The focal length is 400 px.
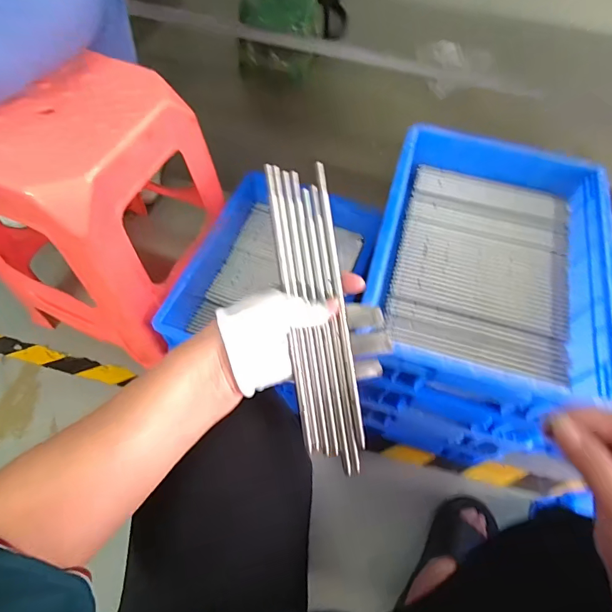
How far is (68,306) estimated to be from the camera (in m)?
0.73

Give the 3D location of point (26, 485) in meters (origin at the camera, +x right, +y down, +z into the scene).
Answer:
(-0.188, 0.122, 0.277)

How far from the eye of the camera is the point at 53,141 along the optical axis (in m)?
0.55

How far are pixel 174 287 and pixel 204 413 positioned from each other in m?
0.46

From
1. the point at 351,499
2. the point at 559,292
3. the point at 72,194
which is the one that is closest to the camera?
the point at 72,194

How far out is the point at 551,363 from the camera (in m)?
0.52

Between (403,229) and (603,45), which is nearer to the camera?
(403,229)

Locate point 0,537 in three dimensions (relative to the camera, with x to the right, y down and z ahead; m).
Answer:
(-0.192, 0.146, 0.258)

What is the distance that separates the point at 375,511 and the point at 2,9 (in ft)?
2.96

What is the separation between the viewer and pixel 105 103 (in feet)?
1.92

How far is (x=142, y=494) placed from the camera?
310 mm

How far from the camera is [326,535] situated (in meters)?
0.69

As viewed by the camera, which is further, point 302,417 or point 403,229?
point 403,229

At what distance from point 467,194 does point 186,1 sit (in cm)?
186.3

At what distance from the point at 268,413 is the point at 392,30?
1.75 m

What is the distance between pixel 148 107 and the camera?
58.7 centimetres

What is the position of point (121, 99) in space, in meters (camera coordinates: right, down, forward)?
(-0.265, -0.296, 0.590)

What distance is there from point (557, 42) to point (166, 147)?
54.91 inches

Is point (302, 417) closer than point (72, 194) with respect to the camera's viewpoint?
Yes

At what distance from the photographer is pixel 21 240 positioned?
812 mm

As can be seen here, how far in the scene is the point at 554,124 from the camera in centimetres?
128.3

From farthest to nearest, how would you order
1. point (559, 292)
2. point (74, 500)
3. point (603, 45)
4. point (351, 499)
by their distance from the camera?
point (603, 45)
point (351, 499)
point (559, 292)
point (74, 500)

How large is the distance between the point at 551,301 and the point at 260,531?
1.603 ft
